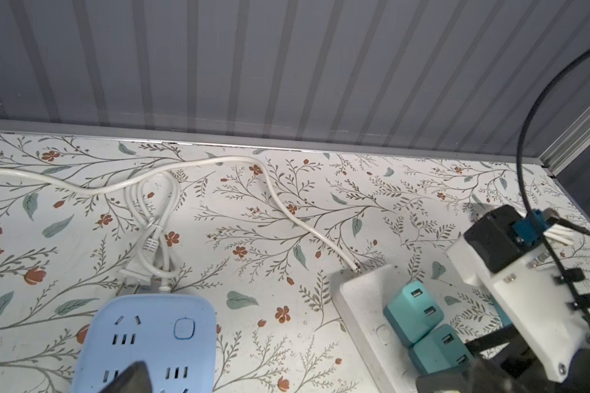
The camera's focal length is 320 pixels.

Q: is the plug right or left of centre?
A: right
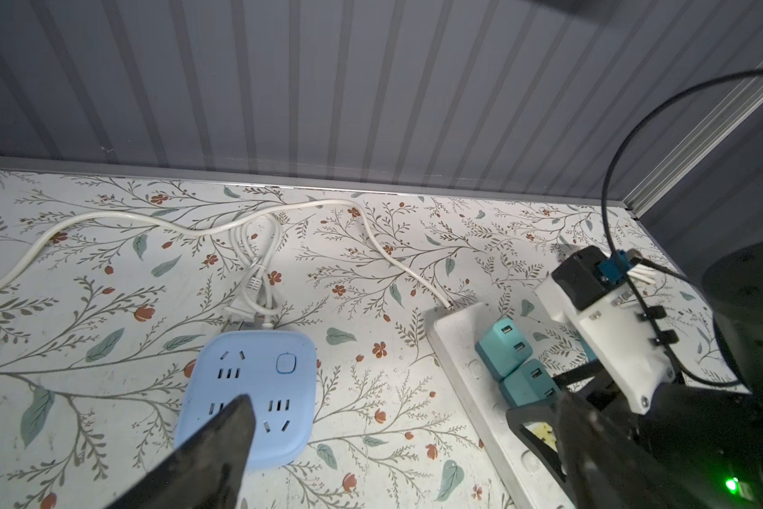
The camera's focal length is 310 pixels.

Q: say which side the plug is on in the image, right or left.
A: right
